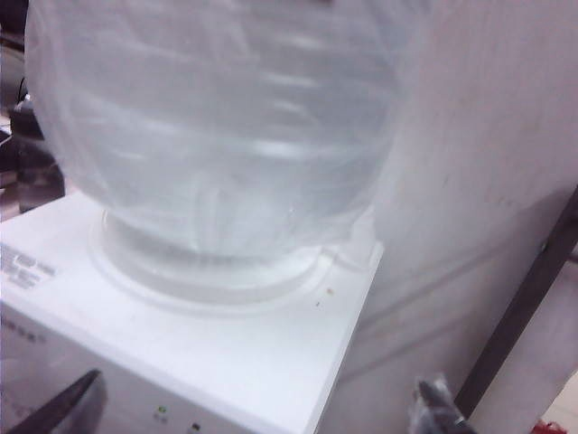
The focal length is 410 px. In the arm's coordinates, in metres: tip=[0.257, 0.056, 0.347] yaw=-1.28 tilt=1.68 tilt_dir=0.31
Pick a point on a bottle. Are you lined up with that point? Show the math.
Bottle: at (218, 127)
Spot straight below the gripper: below the image
Offset right in the image ≈ -0.038 m
Offset up in the image ≈ 0.140 m
Image right, in the arm's axes = (cos(yaw), sin(yaw)) = (cos(-1.28), sin(-1.28)) = (0.287, -0.958)
Image up, in the arm's axes = (-sin(yaw), cos(yaw)) = (0.958, 0.287)
Move = offset right × image right + offset up × image up = -0.038 × (0.287, -0.958) + 0.140 × (0.958, 0.287) = (0.123, 0.077) m
Target = tip + move = (0.257, 0.056) + (0.123, 0.077) = (0.380, 0.133) m
Length of the move = √(0.123² + 0.077²) = 0.145 m
Lined up (within 0.02 m)? 0.145 ≥ 0.02, so no
